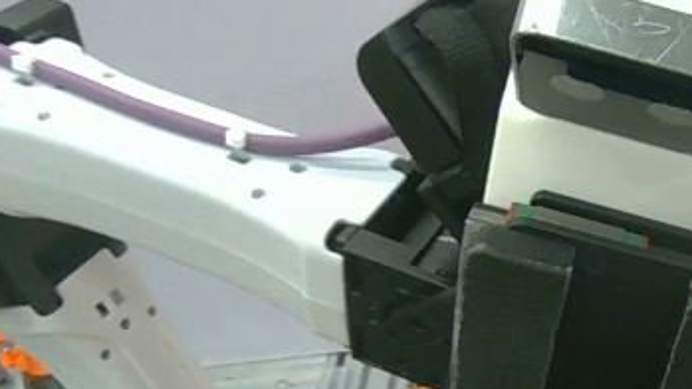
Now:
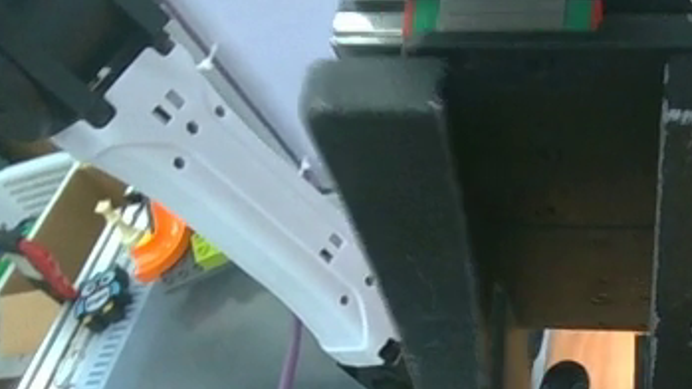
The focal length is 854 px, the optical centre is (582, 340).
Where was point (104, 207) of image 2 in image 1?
out of view
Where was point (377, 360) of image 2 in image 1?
out of view
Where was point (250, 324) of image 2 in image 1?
out of view
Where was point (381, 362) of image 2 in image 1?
out of view
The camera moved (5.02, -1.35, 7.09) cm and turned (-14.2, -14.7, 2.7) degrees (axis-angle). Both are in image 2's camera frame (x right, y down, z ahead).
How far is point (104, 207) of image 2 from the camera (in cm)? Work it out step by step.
Same point in image 1: out of view, so can't triangulate
Estimated depth: about 90.3 cm
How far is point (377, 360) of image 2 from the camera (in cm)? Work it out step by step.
Same point in image 1: out of view, so can't triangulate
Estimated depth: about 48.9 cm
